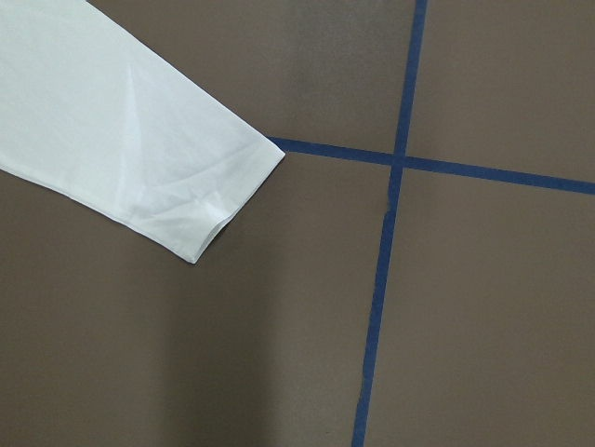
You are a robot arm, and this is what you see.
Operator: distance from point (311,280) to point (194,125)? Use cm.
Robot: about 16.6 centimetres
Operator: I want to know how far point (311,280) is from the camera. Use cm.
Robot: about 36.2 centimetres
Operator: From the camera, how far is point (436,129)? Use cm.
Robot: about 36.6 centimetres
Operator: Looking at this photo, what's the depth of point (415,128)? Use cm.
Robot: about 36.7 centimetres
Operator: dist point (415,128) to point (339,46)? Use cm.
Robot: about 9.7 centimetres
